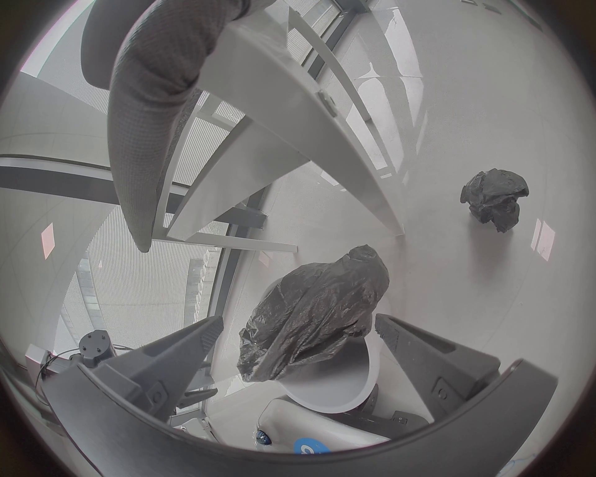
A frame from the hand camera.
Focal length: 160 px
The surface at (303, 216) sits 53.2 centimetres from the camera.
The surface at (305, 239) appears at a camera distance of 51.8 centimetres.
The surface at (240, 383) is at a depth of 75.0 centimetres.
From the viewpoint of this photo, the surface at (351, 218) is 42.5 centimetres away.
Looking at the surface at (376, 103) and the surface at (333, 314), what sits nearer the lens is the surface at (333, 314).
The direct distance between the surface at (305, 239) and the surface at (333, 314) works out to 36.4 centimetres.
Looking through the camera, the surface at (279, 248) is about 47.1 centimetres away.
